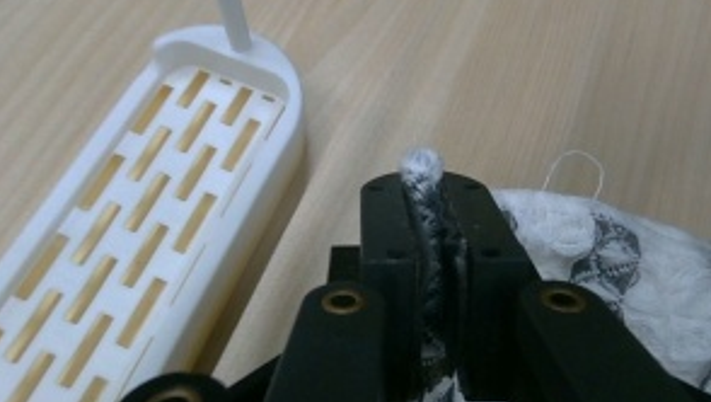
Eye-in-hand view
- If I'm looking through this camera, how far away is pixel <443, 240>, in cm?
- ~8.9 cm
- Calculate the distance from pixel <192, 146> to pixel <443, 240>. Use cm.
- ~12.1 cm
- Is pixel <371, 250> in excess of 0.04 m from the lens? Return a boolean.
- true
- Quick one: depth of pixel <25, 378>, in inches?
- ~6.0 in
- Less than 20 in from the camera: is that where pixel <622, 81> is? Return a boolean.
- true
